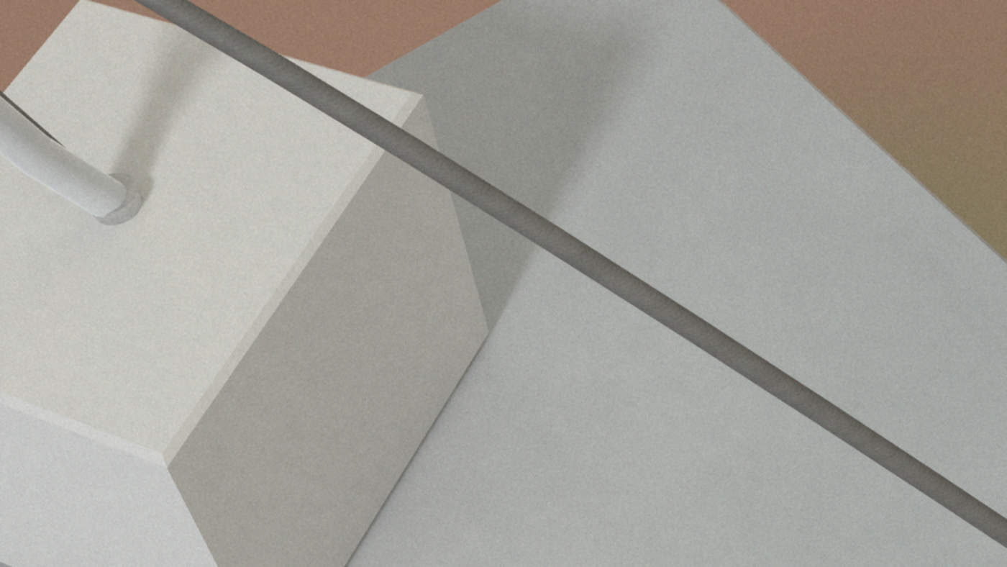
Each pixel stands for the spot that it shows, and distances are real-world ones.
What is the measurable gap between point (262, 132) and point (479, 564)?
136 mm

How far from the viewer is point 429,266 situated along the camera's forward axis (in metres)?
0.592

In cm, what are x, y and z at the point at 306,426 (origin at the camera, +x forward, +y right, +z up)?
(55.4, -5.1, -3.7)

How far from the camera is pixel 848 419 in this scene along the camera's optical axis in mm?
396

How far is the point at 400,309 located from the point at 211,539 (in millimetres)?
91

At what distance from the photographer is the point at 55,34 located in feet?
1.949

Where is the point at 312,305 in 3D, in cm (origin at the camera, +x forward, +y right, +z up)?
(53.8, -4.8, -0.6)

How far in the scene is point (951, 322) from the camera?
61.8 centimetres

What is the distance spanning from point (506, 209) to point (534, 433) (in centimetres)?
24.8

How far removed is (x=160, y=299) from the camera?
20.76 inches

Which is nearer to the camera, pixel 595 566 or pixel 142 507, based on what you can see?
pixel 142 507

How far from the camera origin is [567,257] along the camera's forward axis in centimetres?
38.0

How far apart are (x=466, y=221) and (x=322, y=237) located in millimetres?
142

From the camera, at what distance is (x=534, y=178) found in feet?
2.226

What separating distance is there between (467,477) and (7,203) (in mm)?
153

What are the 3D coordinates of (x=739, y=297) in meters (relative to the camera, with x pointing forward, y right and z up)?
(0.636, 0.071, -0.004)

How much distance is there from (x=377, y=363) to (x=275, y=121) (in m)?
0.073

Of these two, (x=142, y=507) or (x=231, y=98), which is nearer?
(x=142, y=507)

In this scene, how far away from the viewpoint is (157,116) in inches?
22.33

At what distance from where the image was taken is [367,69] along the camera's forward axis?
176.7 centimetres
